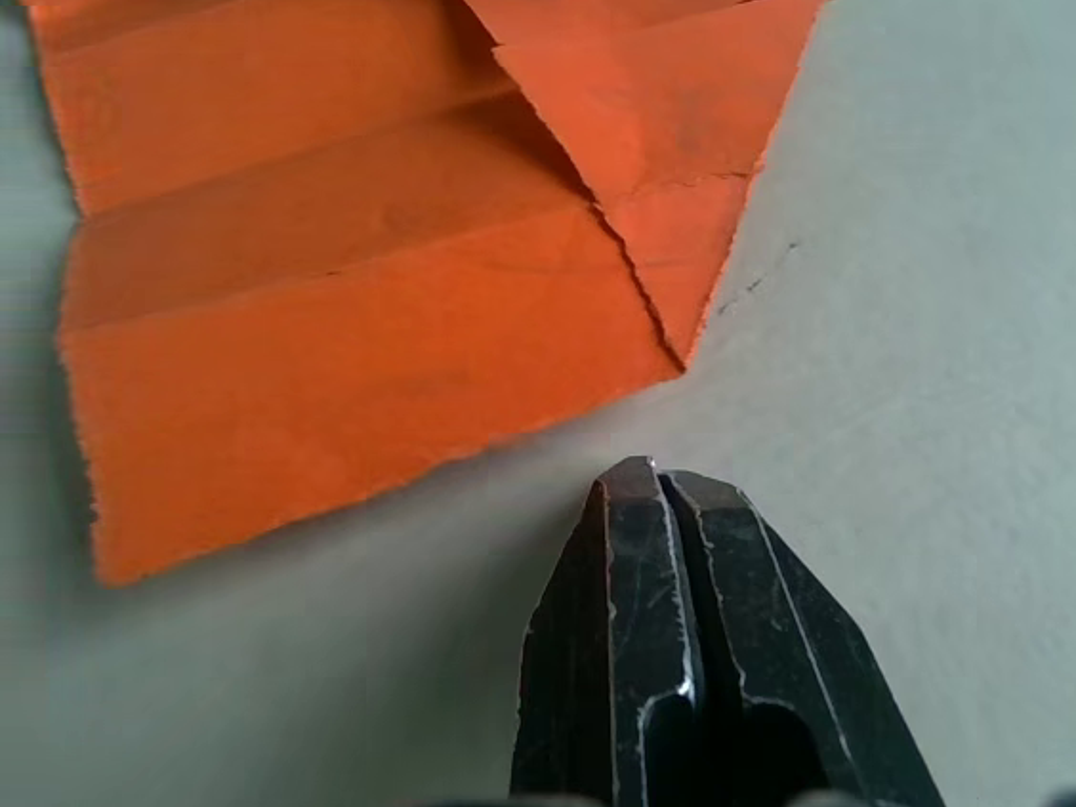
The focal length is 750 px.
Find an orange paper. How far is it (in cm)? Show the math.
Position in the image: (413, 203)
Opposite edges: (69, 264), (722, 264)
Size in the image = 722 − 69 = 653 px
True size ≈ 10.3 cm
Distance = focal length × true size / size in the image = 750 × 10.3 / 653 = 11.8 cm
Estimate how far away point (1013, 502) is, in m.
0.108
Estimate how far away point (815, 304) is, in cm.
12.4
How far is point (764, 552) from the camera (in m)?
0.072
